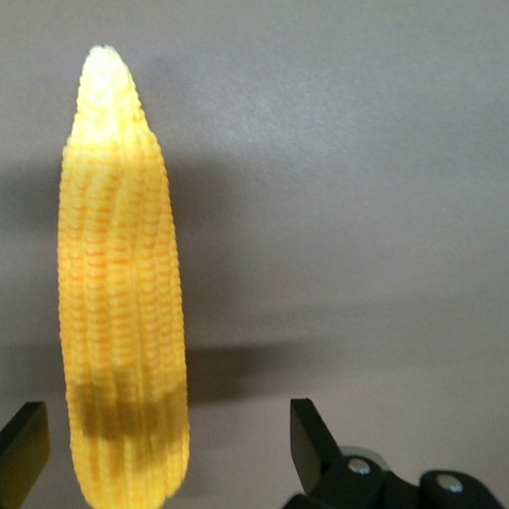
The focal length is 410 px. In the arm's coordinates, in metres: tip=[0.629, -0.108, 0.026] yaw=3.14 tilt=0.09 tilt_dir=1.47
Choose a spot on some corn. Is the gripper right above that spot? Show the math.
Corn: pixel (119, 316)
Going straight down, the gripper lands at: (170, 405)
Error right in the picture ~ -0.016 m
Error up in the picture ~ 0.042 m
Picture right, in the arm's axes = (cos(yaw), sin(yaw)) = (cos(3.14), sin(3.14)) = (-1.000, 0.002)
Picture up, in the arm's axes = (-sin(yaw), cos(yaw)) = (-0.002, -1.000)
Move = error right * picture right + error up * picture up = -0.016 * (-1.000, 0.002) + 0.042 * (-0.002, -1.000) = (0.016, -0.042) m
Goal = tip + move = (0.629, -0.108) + (0.016, -0.042) = (0.645, -0.150) m
Distance to move = sqrt(0.016**2 + (-0.042)**2) = 0.045 m
Lined up (within 0.02 m)? 0.045 >= 0.02, so no
